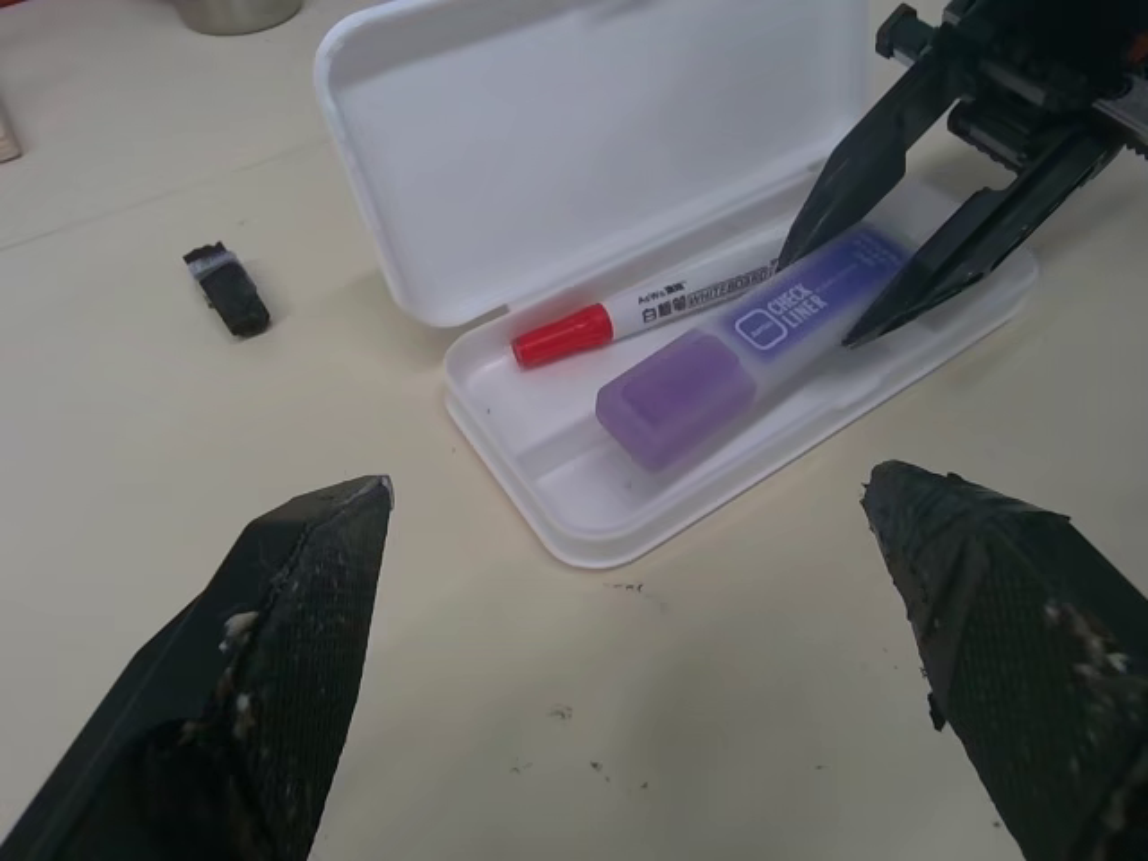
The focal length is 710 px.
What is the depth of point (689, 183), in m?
0.249
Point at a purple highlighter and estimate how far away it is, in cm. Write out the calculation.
Pixel: (711, 375)
Endpoints: (734, 305), (786, 385)
Span in pixels = √((786 - 734)² + (385 - 305)²) = 95 px
Physical span ≈ 2.7 cm
Depth = focal length · physical span / span in pixels = 710 · 2.7 / 95 = 20.2 cm
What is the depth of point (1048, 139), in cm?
18.4
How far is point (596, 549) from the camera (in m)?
0.193
